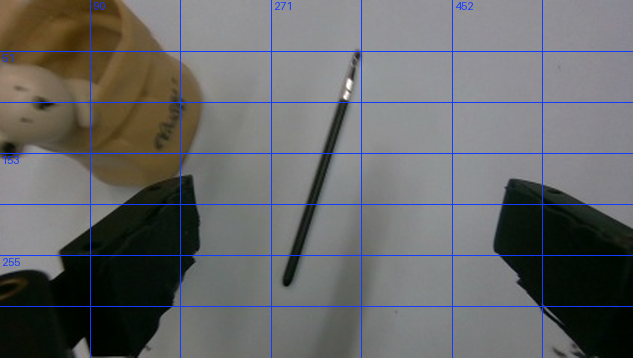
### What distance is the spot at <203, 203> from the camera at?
approx. 7.9 inches

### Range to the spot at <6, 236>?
approx. 8.3 inches

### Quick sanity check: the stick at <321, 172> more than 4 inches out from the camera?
yes

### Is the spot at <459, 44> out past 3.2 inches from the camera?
yes

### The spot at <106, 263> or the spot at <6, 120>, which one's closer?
the spot at <106, 263>

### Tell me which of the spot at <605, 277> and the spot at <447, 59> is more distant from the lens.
the spot at <447, 59>

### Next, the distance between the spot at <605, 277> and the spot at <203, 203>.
approx. 7.3 inches

